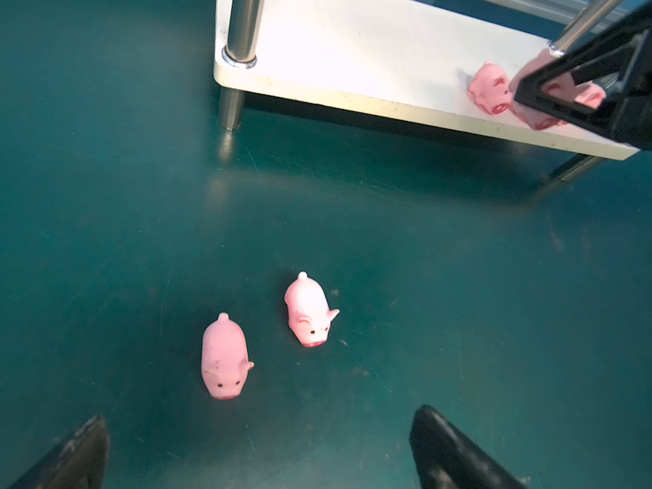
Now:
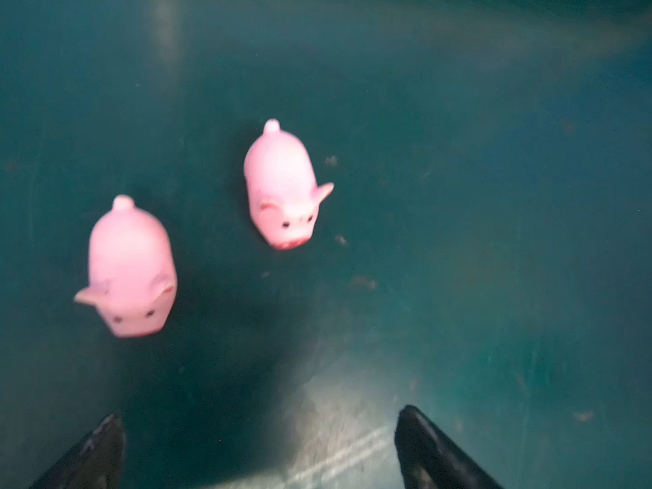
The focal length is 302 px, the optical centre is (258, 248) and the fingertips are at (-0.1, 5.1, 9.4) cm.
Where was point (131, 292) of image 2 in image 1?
[229, 369]
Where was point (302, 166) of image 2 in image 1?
[321, 297]
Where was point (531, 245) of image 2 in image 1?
[468, 351]
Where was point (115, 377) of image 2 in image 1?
[206, 427]
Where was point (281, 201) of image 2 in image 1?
[310, 318]
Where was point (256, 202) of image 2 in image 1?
[296, 318]
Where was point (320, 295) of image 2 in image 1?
[332, 378]
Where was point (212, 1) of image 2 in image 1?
[260, 197]
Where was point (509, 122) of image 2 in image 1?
[444, 270]
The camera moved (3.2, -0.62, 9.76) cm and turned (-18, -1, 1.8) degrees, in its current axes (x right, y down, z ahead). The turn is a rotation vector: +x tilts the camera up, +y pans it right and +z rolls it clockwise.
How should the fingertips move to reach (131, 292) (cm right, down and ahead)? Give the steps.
Same point in image 1: (229, 369)
Lens distortion: small
With the camera's turn undone = (229, 369) rotated by (18, 1, -1.8) degrees = (238, 269)
Parallax in x = 238 - 131 = 107 px
Pixels from centre = 238 - 258 = -20 px
Depth = (focal length * move right - pixels from centre * move ahead) / parallax = (302 * 3.2 - (-20) * 9.76) / 107 = (966.4 - (-195.2)) / 107 = 1161.6 / 107 = 10.9 cm
Right of the camera ~ -4.5 cm
Down from the camera ~ 1.4 cm
From the fingertips = (right, down, depth) - fingertips = (-4.5, 1.4, 10.9) - (-0.1, 5.1, 9.4) = (-4.4, -3.7, 1.5) cm
Would closing now pinch that exact spot? no
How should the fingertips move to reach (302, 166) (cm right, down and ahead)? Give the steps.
Same point in image 1: (321, 297)
Lens distortion: small, but non-square pixels can throw off triangulation
Depth ~ 12.9 cm
Right of the camera ~ 1.9 cm
Down from the camera ~ -3.3 cm
From the fingertips = (right, down, depth) - fingertips = (1.9, -3.3, 12.9) - (-0.1, 5.1, 9.4) = (2.0, -8.4, 3.5) cm
Would closing now pinch that exact spot? no
